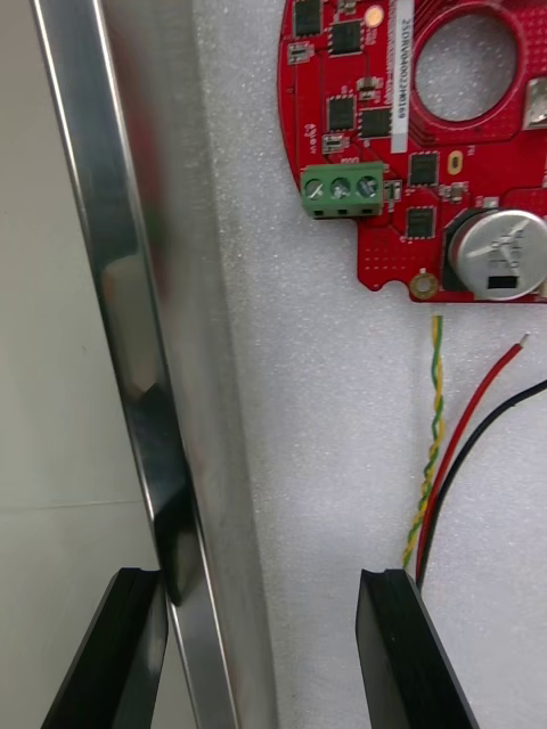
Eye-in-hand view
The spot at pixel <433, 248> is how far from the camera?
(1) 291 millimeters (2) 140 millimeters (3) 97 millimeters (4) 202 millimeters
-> (3)
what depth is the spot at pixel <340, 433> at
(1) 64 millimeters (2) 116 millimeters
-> (2)
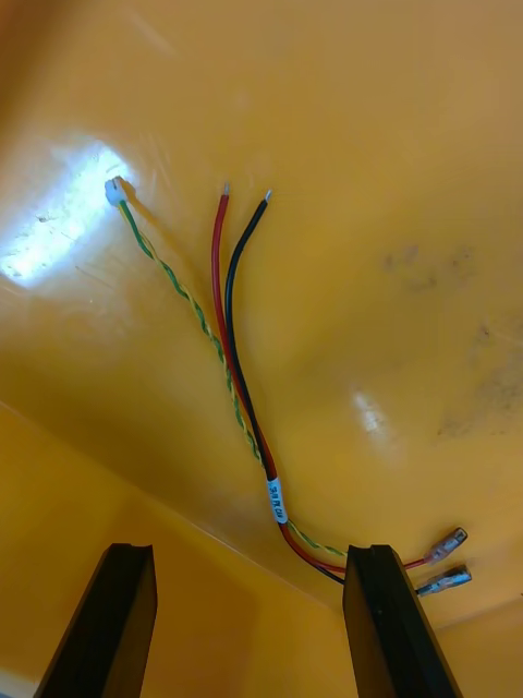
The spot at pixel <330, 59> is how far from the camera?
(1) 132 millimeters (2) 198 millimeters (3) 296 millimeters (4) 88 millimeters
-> (4)
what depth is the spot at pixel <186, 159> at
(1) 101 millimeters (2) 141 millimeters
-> (1)
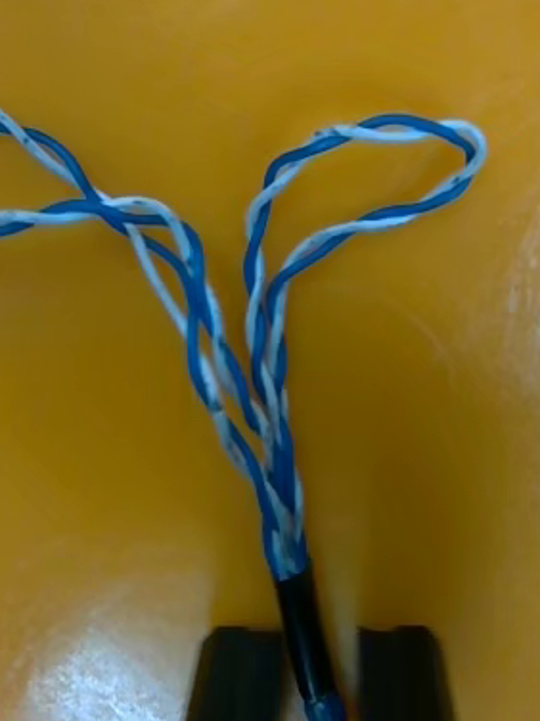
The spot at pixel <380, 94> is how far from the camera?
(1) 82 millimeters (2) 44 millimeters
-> (1)
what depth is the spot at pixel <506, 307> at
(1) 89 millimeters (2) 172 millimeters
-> (1)
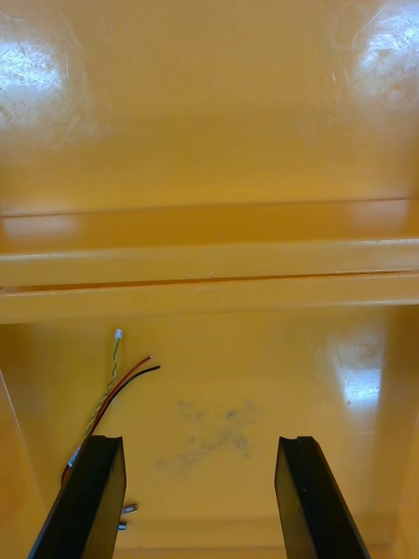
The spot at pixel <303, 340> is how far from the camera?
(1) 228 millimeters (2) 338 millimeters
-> (1)
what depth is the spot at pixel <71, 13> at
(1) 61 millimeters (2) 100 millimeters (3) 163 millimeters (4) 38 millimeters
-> (3)
